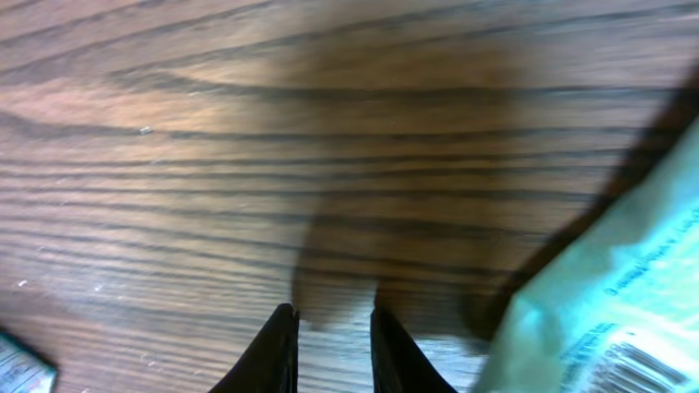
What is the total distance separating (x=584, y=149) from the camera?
7.1 centimetres

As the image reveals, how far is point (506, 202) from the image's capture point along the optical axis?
0.08m

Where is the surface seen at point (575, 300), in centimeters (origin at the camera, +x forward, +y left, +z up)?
(7.7, -5.0, -2.3)

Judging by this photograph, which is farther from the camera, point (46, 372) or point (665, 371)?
point (46, 372)

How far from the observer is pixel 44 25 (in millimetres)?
92

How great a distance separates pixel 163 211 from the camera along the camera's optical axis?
0.10 meters

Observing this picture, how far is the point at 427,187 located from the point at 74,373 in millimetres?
157

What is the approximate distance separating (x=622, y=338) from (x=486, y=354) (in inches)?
1.19

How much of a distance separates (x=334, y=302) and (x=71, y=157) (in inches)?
3.49

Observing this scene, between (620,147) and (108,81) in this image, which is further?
(108,81)

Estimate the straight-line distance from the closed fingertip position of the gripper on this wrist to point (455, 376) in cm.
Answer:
3.4

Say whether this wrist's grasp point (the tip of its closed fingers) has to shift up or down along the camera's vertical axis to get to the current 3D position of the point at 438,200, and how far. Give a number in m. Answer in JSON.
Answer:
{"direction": "up", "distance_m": 0.034}

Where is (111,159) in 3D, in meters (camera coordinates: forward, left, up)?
(0.101, 0.067, 0.010)

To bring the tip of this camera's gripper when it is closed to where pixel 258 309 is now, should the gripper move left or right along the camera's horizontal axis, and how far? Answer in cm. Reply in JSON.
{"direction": "left", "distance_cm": 2.6}

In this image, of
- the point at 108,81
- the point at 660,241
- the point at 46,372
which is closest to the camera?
the point at 660,241

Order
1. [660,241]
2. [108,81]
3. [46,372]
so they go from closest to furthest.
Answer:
[660,241] → [108,81] → [46,372]

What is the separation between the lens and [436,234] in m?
0.09

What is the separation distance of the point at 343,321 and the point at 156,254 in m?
0.06

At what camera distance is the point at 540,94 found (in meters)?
0.07

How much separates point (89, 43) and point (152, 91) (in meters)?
0.02

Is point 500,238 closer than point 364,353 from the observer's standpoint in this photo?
Yes

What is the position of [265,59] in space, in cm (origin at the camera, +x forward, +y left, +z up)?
(8.1, 1.8, 3.1)

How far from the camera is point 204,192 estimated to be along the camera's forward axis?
0.318ft

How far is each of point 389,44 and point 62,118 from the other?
94 millimetres

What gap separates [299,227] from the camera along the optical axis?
0.09 meters

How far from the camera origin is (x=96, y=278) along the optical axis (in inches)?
4.68

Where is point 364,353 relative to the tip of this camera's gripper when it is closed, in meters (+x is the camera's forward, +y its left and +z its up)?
(0.007, -0.005, -0.011)
